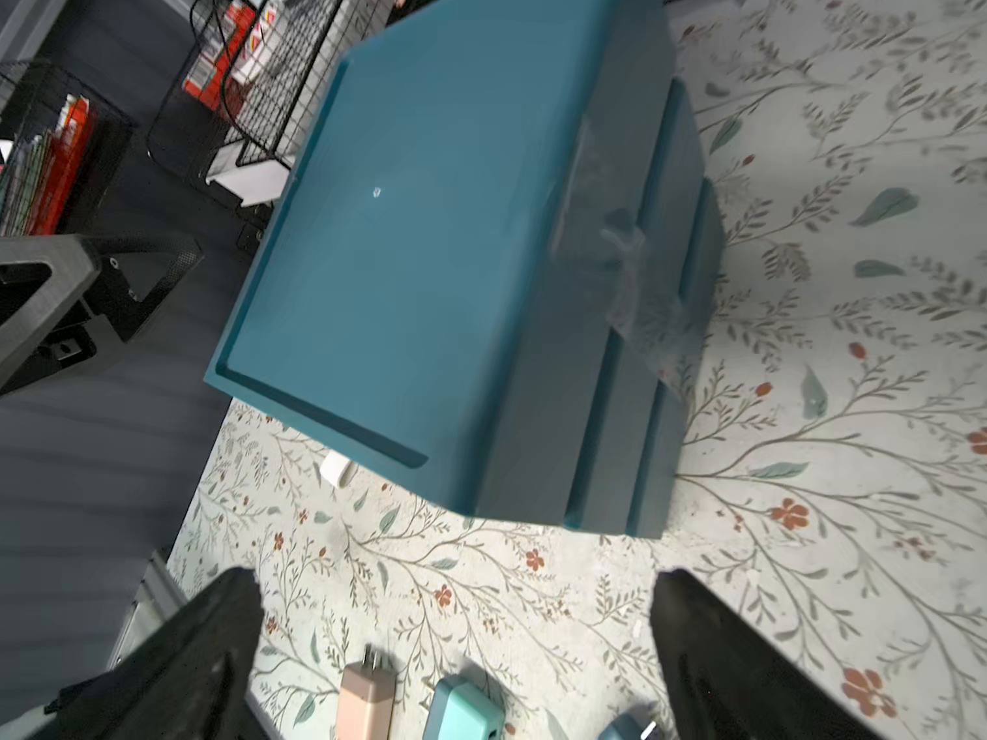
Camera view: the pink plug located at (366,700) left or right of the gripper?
Left

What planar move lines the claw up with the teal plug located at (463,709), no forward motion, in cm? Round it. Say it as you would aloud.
Zero centimetres to the left, twenty-five centimetres down

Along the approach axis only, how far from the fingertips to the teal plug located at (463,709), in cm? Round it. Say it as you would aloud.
Ten centimetres

